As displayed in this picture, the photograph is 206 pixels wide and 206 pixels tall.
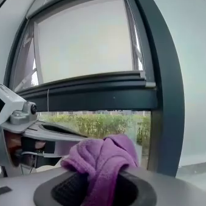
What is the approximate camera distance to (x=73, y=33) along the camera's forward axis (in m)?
0.582

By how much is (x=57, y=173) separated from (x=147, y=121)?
36.4 centimetres

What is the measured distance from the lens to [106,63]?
54.0cm

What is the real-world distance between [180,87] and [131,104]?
15.6 cm

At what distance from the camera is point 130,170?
68mm

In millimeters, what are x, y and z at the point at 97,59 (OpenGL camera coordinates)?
(-32, 273, -551)

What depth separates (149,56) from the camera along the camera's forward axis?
0.280 m

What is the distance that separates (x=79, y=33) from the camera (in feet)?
1.880

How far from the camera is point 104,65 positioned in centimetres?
54.2

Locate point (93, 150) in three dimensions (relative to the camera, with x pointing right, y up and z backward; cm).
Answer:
(-0.9, -4.7, -8.4)

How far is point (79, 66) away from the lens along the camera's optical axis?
0.575m

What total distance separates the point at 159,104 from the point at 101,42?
0.518 metres

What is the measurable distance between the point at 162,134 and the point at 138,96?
13.5 centimetres

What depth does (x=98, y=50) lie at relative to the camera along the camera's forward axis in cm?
54.8

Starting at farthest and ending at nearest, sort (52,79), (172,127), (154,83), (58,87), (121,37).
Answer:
(52,79), (121,37), (58,87), (154,83), (172,127)

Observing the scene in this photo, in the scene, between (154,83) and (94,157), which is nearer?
(94,157)

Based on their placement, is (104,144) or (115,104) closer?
(104,144)
